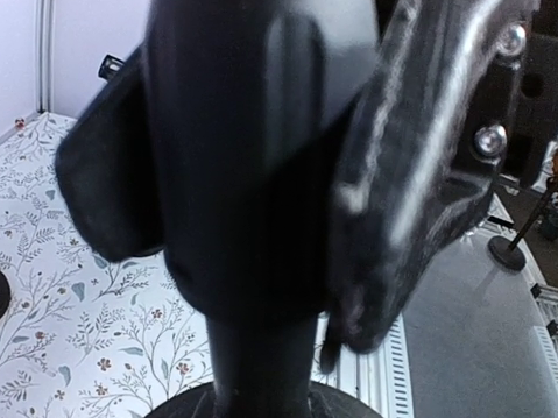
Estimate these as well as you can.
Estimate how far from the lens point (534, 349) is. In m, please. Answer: 0.626m
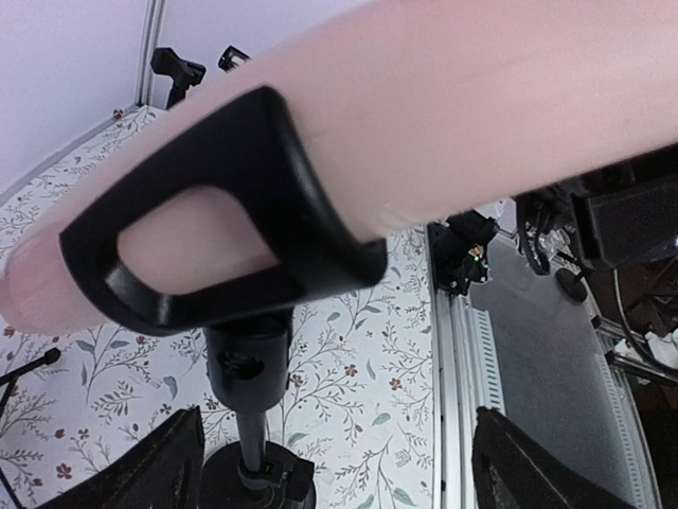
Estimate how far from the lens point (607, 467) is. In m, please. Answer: 0.429m
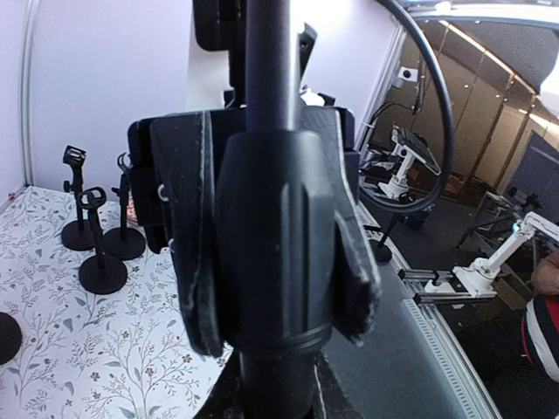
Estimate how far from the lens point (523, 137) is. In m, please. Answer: 3.329m
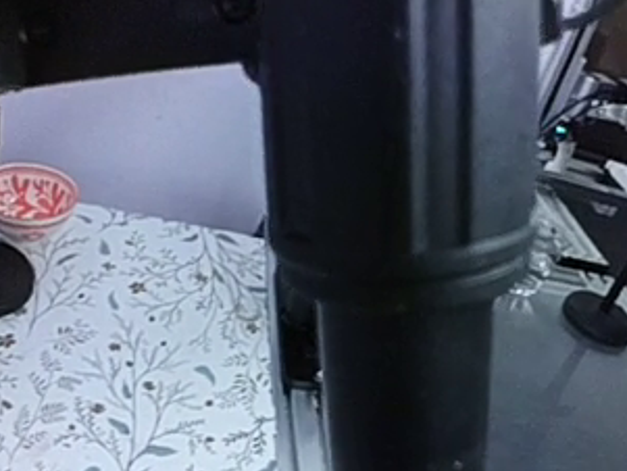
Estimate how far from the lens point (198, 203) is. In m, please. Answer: 0.910m
